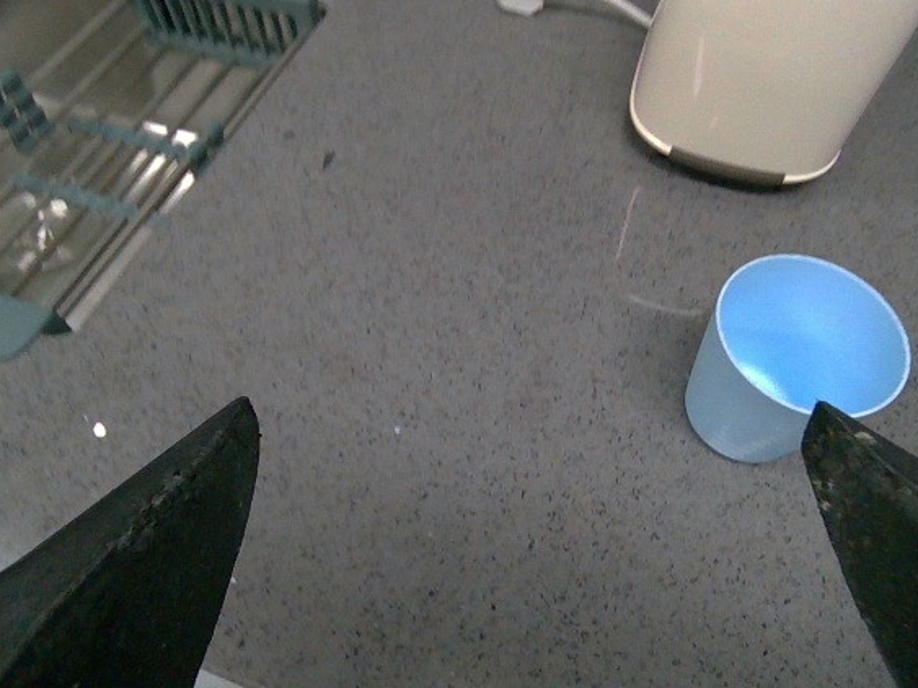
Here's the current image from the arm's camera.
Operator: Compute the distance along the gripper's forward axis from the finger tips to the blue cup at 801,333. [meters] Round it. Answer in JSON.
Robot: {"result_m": 0.19}
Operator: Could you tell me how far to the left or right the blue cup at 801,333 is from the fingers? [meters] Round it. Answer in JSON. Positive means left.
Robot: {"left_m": -0.15}
